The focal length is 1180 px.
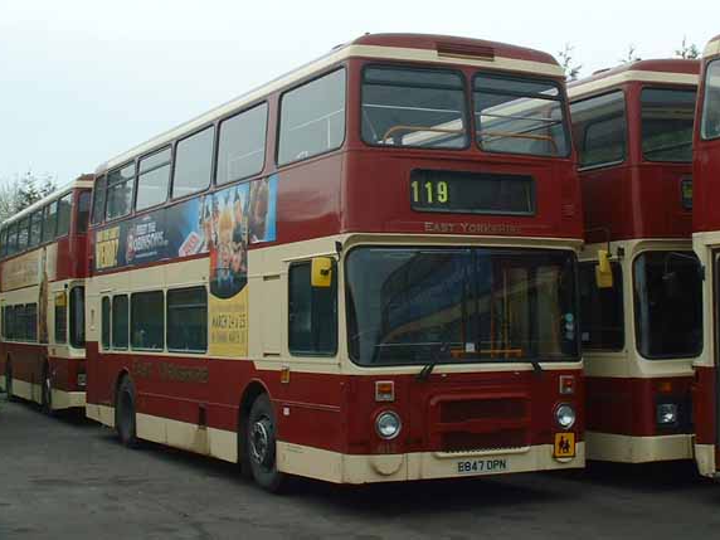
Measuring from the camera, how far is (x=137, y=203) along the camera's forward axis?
17.1 meters

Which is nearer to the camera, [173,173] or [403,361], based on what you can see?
[403,361]

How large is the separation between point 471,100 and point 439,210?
1.16 metres

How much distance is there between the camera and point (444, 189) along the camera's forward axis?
35.2 ft

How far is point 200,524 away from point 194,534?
54 cm

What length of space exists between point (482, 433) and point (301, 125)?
3.55m

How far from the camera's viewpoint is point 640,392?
11.7 meters

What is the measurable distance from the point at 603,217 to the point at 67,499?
6.32 metres

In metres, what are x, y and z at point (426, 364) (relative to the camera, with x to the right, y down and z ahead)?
(0.58, 0.83, 10.43)

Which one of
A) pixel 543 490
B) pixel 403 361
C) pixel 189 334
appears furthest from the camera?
pixel 189 334

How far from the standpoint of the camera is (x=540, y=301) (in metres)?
11.0

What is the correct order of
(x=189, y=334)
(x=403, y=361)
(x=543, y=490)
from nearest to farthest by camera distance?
1. (x=403, y=361)
2. (x=543, y=490)
3. (x=189, y=334)

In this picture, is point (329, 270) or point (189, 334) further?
point (189, 334)

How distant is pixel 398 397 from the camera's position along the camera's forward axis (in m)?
10.3

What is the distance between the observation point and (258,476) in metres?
12.5

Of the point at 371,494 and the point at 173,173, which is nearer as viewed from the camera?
the point at 371,494

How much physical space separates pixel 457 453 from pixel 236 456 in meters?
3.48

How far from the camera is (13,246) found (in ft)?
92.5

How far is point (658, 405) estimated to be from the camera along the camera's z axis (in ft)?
38.5

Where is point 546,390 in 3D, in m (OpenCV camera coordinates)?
(1.73, 1.12, 10.91)

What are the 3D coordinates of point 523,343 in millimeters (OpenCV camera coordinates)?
(1513, 678, 10936)

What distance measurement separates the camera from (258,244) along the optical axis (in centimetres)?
1254

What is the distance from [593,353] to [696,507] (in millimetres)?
2170
